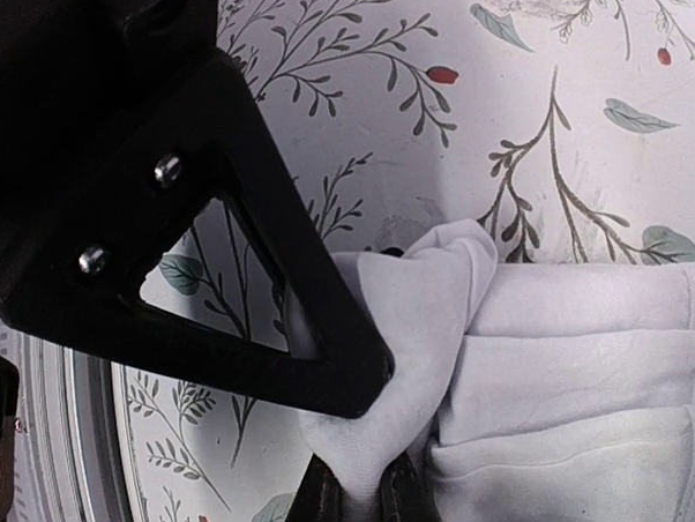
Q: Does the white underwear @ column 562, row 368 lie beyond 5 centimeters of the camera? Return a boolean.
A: True
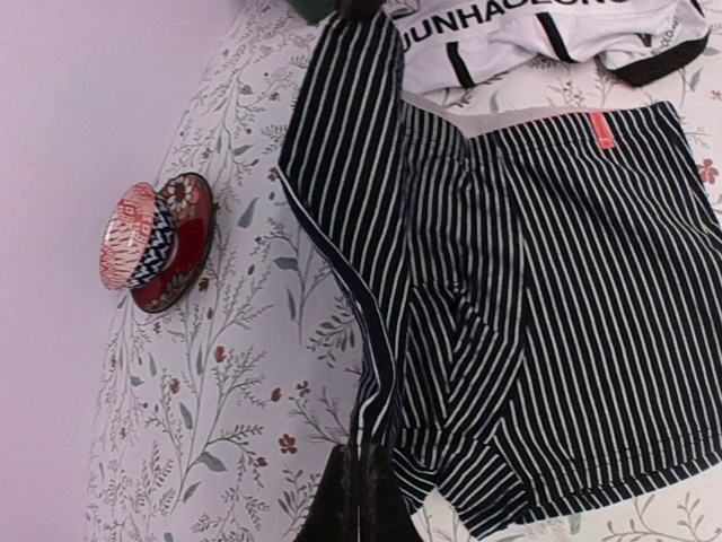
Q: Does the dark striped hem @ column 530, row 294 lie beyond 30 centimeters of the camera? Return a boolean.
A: False
